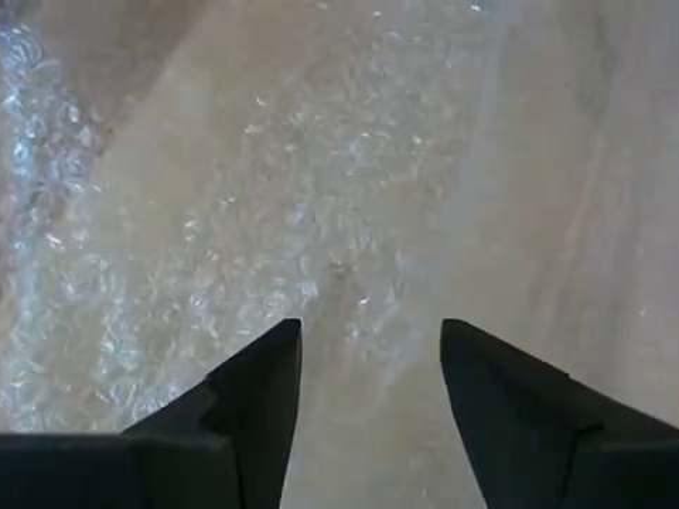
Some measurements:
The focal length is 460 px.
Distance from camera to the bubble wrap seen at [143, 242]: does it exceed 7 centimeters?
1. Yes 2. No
1
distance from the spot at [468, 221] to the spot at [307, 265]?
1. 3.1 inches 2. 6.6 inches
1
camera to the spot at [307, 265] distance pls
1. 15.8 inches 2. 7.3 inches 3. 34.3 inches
2
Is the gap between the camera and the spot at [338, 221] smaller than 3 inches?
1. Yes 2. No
2
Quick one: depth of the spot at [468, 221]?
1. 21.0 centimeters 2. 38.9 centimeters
1
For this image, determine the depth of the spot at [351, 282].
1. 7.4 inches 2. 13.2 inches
1
